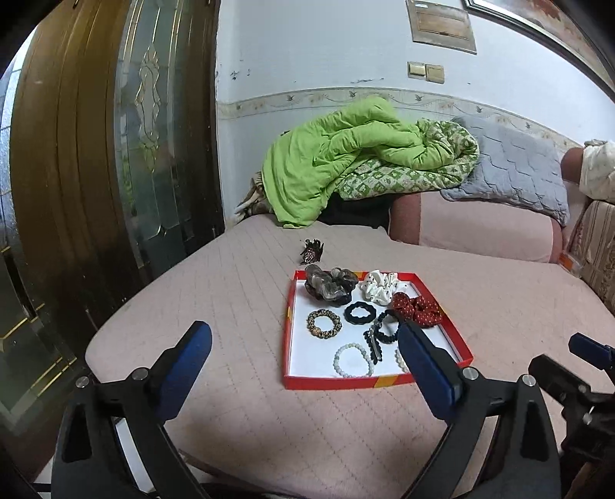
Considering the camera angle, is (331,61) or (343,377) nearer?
(343,377)

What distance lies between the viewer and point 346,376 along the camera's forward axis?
0.28 meters

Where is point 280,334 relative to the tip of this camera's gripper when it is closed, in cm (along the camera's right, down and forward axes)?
(-4.0, 8.5, 22.5)

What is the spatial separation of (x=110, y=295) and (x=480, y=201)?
4.461 ft

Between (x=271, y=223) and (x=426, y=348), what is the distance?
767mm

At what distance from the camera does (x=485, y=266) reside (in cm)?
57.2

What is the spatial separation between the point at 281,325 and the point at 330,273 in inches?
5.28

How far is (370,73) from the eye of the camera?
0.79 metres

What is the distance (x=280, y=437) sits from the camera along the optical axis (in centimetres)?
20.4

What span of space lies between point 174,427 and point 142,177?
866 mm

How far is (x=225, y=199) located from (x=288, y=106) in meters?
0.59

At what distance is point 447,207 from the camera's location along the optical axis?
68.6 cm

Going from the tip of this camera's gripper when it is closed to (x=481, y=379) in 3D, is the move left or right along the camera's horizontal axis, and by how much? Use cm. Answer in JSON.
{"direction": "right", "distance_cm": 6.2}

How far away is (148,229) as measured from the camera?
79.2cm

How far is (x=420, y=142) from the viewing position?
2.389 ft

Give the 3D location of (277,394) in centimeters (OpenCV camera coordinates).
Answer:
(-3.5, 16.9, 25.4)

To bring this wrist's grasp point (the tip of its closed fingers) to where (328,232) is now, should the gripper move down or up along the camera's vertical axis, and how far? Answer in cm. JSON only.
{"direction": "up", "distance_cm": 11.2}

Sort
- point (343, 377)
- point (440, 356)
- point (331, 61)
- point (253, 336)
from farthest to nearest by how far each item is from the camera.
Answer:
point (331, 61), point (253, 336), point (343, 377), point (440, 356)

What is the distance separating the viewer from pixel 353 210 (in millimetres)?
816

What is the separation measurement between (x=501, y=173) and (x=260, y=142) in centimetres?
109.0

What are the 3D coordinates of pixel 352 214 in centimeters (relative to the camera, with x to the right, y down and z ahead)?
(16.6, -15.1, 81.8)

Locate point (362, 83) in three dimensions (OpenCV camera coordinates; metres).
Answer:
(0.251, -0.774, 0.821)

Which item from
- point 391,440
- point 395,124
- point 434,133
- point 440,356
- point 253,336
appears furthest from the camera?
point 395,124

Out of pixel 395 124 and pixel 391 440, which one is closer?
pixel 391 440

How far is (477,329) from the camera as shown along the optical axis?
340 millimetres

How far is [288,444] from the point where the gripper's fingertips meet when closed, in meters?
0.18

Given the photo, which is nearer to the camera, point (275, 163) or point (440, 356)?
point (440, 356)
